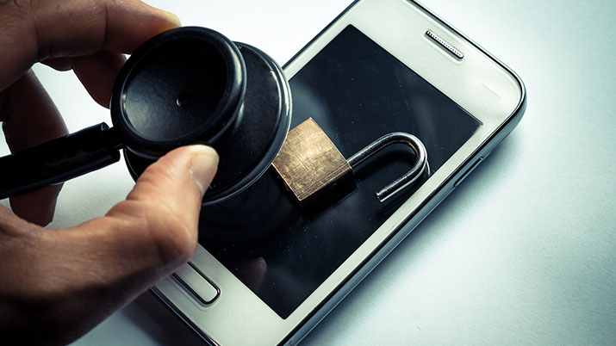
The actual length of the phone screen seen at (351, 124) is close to 9.6 cm.
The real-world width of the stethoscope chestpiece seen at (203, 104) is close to 4.5 cm.
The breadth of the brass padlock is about 2.5 cm.
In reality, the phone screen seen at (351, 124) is 4.4 cm wide.
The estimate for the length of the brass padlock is 4.9 cm.
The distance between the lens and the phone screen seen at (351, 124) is 25.4 cm.
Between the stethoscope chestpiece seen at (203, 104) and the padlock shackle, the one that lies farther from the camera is the padlock shackle.
